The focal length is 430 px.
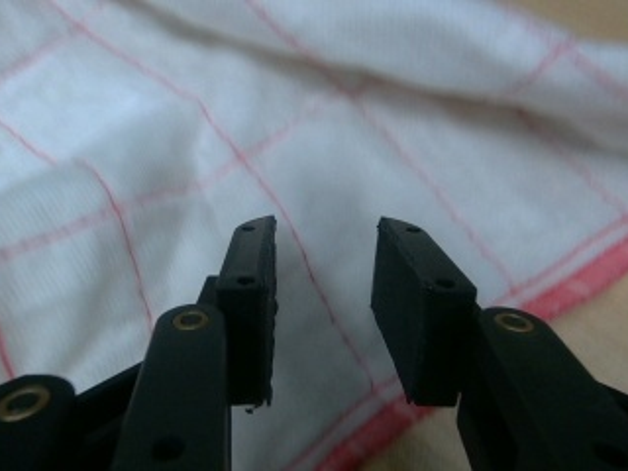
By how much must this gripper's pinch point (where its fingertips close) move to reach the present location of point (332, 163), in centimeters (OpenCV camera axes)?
(0.4, -2.8, 0.4)

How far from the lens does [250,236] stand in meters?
0.088

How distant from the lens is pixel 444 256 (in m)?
0.080

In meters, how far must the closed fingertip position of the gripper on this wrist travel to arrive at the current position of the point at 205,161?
0.044

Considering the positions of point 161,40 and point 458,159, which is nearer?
point 458,159

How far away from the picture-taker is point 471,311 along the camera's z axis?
71mm

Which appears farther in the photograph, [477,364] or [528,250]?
[528,250]

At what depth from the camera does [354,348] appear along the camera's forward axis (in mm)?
96

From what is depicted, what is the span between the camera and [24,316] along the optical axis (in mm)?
103

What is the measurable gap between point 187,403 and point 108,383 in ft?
0.063

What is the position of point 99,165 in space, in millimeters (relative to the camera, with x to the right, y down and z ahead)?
(-59, -19, 113)

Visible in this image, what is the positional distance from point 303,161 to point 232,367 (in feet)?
0.211

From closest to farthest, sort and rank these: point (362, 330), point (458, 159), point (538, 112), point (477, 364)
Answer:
1. point (477, 364)
2. point (362, 330)
3. point (458, 159)
4. point (538, 112)

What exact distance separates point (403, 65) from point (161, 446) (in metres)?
0.115

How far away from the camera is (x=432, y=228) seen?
0.109 meters

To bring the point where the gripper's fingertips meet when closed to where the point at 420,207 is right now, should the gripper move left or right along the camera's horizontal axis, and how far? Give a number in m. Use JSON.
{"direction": "right", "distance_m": 0.027}

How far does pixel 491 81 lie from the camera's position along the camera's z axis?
144 mm

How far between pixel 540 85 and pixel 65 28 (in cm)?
17.1

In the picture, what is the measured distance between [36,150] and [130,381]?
0.093m

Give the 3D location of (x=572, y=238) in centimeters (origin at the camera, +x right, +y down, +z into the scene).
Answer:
(7.6, 0.1, 13.1)

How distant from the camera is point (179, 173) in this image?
11.6 cm

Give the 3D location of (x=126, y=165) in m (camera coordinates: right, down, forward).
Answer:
(-0.052, -0.019, 0.114)

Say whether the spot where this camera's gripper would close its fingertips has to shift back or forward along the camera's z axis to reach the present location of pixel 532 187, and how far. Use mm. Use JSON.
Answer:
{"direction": "forward", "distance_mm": 25}

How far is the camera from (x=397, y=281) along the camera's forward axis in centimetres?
8.1

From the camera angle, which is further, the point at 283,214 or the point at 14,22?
the point at 14,22

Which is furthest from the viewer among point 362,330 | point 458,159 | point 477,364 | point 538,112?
point 538,112

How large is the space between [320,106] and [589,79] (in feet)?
0.292
